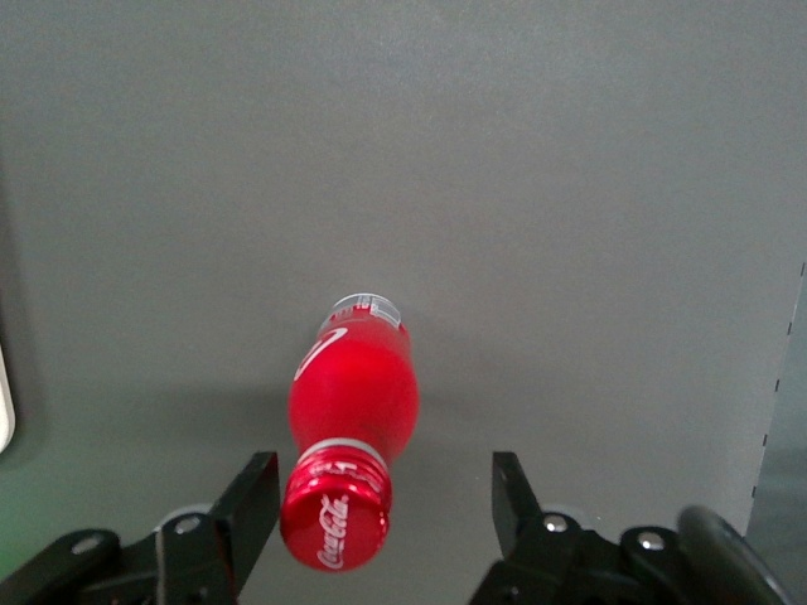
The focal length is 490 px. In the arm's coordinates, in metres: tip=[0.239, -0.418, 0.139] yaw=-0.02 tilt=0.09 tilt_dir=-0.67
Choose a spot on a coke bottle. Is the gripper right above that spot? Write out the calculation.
Coke bottle: pixel (351, 430)
Where the gripper would land: (378, 469)
Offset right in the image ≈ -0.007 m
Offset up in the image ≈ 0.018 m
Image right, in the arm's axes = (cos(yaw), sin(yaw)) = (cos(-0.02), sin(-0.02)) = (1.000, -0.020)
Image up, in the arm's axes = (-sin(yaw), cos(yaw)) = (0.020, 1.000)
Move = offset right × image right + offset up × image up = -0.007 × (1.000, -0.020) + 0.018 × (0.020, 1.000) = (-0.007, 0.018) m
Target = tip + move = (0.239, -0.418) + (-0.007, 0.018) = (0.232, -0.400) m
Length of the move = √((-0.007)² + 0.018²) = 0.019 m
Lined up (within 0.02 m)? 0.019 < 0.02, so yes
